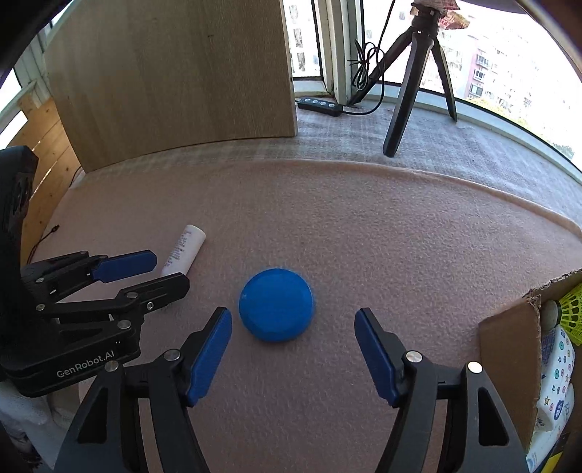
the switch @ [320, 106] depth: 11 inches.
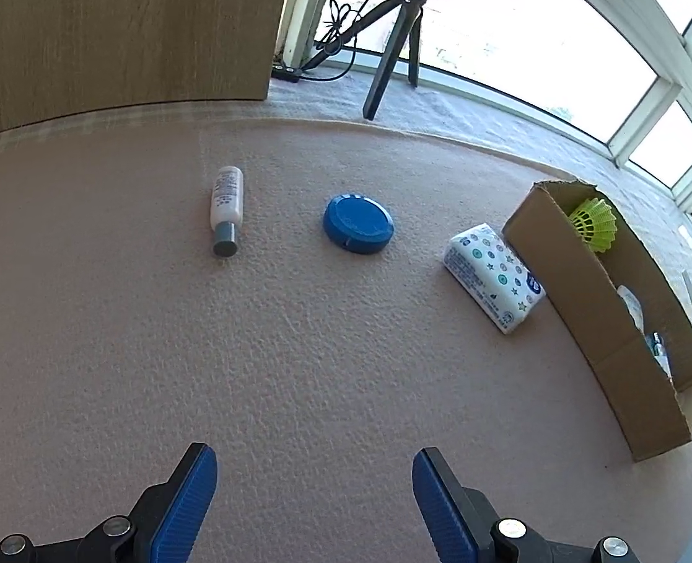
the pink carpet @ [65, 330] depth: 7 inches.
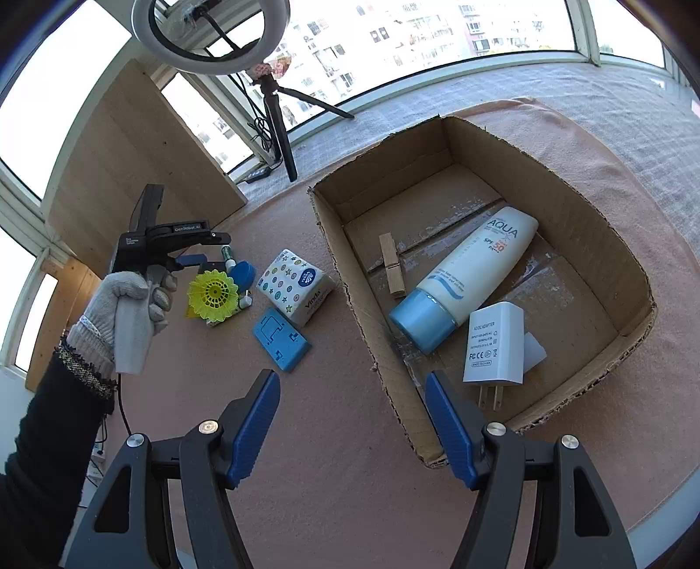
the sunscreen tube @ [473, 271] depth: 7 inches.
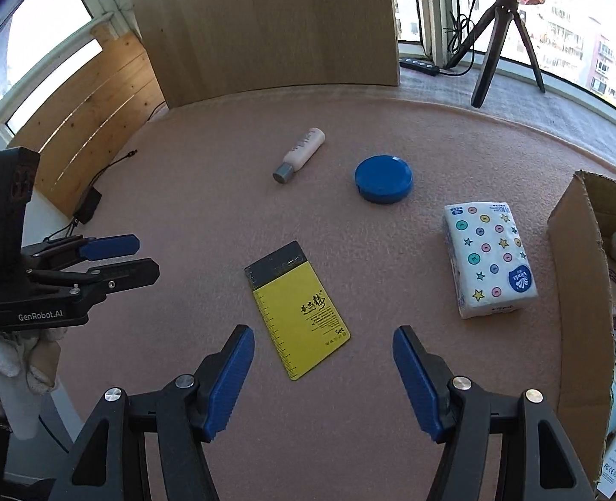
the spot at pixel [222, 175] depth: 12 inches.
